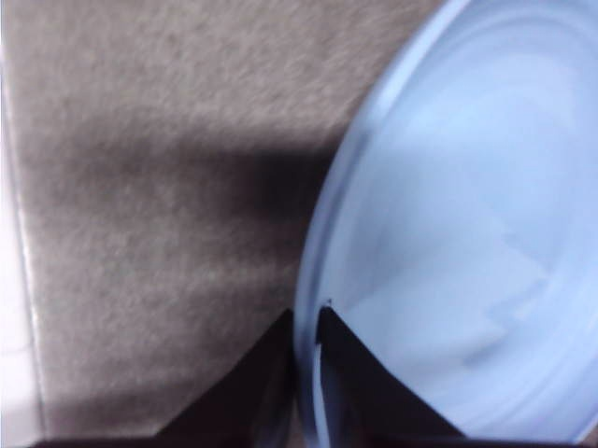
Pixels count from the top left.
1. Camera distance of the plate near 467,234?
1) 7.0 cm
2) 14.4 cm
2
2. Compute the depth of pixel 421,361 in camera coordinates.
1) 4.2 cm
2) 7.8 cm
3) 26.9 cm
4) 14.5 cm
4
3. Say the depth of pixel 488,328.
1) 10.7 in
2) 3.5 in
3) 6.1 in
3
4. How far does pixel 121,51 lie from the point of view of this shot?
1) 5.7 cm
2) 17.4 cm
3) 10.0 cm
3
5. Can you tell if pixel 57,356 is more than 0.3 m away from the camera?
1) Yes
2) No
2
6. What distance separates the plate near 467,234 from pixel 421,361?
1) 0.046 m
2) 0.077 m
1
